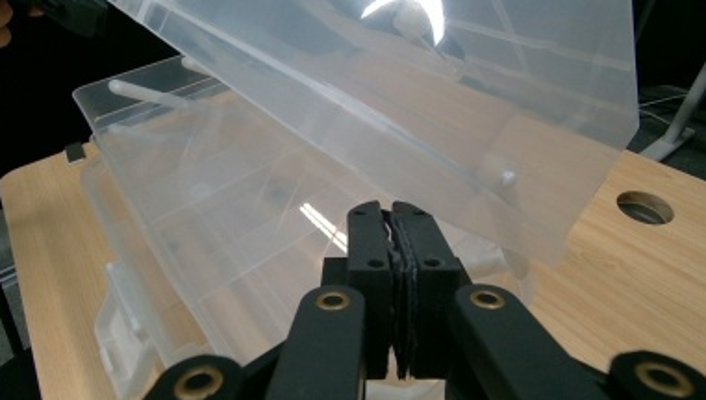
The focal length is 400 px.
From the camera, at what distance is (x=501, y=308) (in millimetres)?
66

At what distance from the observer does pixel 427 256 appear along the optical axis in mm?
81

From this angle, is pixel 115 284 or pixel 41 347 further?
pixel 41 347

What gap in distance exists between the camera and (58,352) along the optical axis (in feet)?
1.045

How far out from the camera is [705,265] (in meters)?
0.344

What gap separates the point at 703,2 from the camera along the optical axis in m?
1.567

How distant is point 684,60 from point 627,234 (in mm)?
1861

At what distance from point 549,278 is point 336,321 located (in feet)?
1.086

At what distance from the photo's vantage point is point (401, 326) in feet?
0.270

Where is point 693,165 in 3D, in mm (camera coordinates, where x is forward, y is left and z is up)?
(1436, -1224, 123)

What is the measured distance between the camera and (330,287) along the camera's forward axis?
73 mm

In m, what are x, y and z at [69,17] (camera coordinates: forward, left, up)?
(0.283, 0.199, 0.129)

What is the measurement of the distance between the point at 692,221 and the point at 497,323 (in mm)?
440

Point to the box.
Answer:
(241, 213)

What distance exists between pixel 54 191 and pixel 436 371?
0.547 meters

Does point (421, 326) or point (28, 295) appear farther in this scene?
point (28, 295)

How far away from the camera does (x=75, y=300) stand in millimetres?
356

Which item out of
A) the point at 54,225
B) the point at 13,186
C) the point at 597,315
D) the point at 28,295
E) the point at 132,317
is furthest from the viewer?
the point at 13,186
